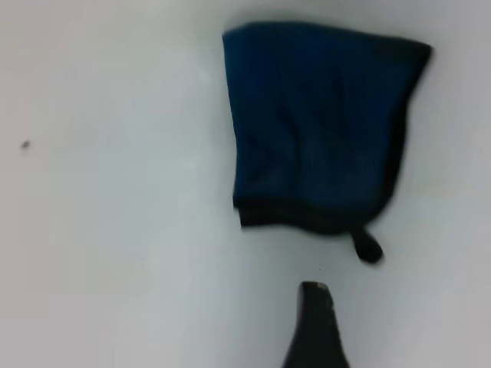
Operator: Looking at the rag, how wide is it in centimeters? Format: JSON
Robot: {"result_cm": 10.7}
Operator: Estimate the camera's range to the rag. I need it in centimeters. Format: JSON
Robot: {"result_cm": 26.9}
